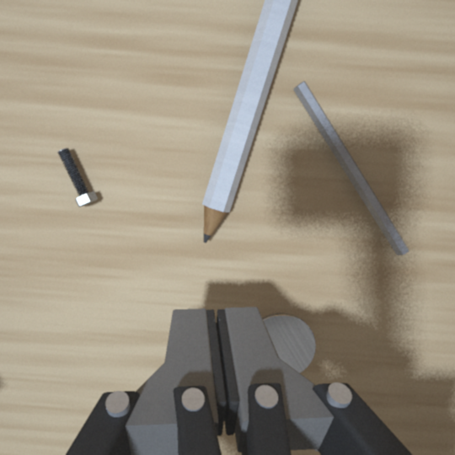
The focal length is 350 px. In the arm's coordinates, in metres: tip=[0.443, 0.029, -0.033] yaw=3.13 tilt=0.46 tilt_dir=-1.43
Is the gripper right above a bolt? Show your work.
Bolt: at (77, 179)
Spot straight below the gripper: (211, 293)
Gap right in the picture ≈ -0.043 m
Gap up in the picture ≈ 0.040 m
Picture right, in the arm's axes = (cos(yaw), sin(yaw)) = (cos(3.13), sin(3.13)) = (-1.000, 0.012)
Picture up, in the arm's axes = (-sin(yaw), cos(yaw)) = (-0.012, -1.000)
Move = gap right * picture right + gap up * picture up = -0.043 * (-1.000, 0.012) + 0.040 * (-0.012, -1.000) = (0.043, -0.041) m
Goal = tip + move = (0.443, 0.029) + (0.043, -0.041) = (0.486, -0.012) m
Length of the move = sqrt(0.043^2 + (-0.041)^2) = 0.059 m
Lined up (within 0.02 m)? 0.059 >= 0.02, so no
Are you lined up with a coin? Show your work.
Coin: at (291, 339)
Spot straight below the gripper: (211, 293)
Gap right in the picture ≈ 0.027 m
Gap up in the picture ≈ -0.017 m
Picture right, in the arm's axes = (cos(yaw), sin(yaw)) = (cos(3.13), sin(3.13)) = (-1.000, 0.012)
Picture up, in the arm's axes = (-sin(yaw), cos(yaw)) = (-0.012, -1.000)
Move = gap right * picture right + gap up * picture up = 0.027 * (-1.000, 0.012) + (-0.017) * (-0.012, -1.000) = (-0.027, 0.017) m
Goal = tip + move = (0.443, 0.029) + (-0.027, 0.017) = (0.416, 0.046) m
Length of the move = sqrt((-0.027)^2 + 0.017^2) = 0.032 m
Lined up (within 0.02 m)? 0.032 >= 0.02, so no
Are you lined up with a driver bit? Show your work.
Driver bit: at (350, 168)
Spot straight below the gripper: (211, 293)
Gap right in the picture ≈ 0.044 m
Gap up in the picture ≈ 0.043 m
Picture right, in the arm's axes = (cos(yaw), sin(yaw)) = (cos(3.13), sin(3.13)) = (-1.000, 0.012)
Picture up, in the arm's axes = (-sin(yaw), cos(yaw)) = (-0.012, -1.000)
Move = gap right * picture right + gap up * picture up = 0.044 * (-1.000, 0.012) + 0.043 * (-0.012, -1.000) = (-0.045, -0.042) m
Goal = tip + move = (0.443, 0.029) + (-0.045, -0.042) = (0.398, -0.013) m
Length of the move = sqrt((-0.045)^2 + (-0.042)^2) = 0.062 m
Lined up (within 0.02 m)? 0.062 >= 0.02, so no
